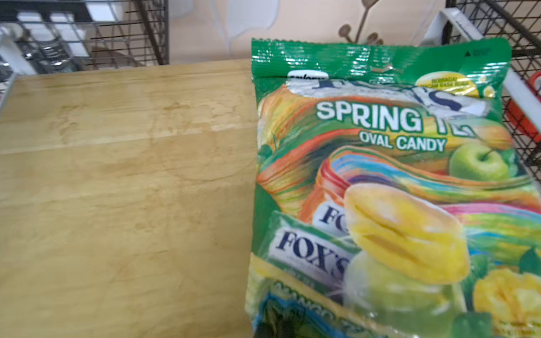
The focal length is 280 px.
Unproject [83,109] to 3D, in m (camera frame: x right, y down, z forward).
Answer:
(-0.110, -0.033, 0.166)

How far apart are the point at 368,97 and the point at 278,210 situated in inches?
2.66

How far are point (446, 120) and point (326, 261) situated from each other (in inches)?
3.32

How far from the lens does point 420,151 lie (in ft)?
0.381

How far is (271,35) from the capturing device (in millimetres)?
381

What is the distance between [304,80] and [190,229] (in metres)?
0.087

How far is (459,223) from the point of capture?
102mm

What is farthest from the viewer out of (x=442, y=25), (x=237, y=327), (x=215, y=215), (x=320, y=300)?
(x=442, y=25)

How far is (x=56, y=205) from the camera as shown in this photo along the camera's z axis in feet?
0.440

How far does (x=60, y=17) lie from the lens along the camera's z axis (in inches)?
6.65

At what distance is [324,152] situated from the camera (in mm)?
113

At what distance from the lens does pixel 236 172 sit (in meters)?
0.145

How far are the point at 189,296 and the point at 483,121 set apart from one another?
14.7cm

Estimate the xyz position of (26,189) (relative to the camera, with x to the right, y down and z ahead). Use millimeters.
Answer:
(-121, 10, 138)

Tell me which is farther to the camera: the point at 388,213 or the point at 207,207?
the point at 207,207

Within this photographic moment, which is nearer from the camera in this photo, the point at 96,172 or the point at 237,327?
the point at 237,327

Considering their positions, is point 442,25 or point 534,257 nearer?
point 534,257

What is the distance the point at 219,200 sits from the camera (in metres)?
0.137

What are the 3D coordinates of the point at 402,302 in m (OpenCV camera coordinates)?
(0.042, 0.040, 0.087)

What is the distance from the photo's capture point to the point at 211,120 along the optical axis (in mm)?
164

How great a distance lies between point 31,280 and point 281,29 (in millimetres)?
359

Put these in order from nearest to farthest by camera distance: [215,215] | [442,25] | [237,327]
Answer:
[237,327] < [215,215] < [442,25]

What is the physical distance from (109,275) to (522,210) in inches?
6.58
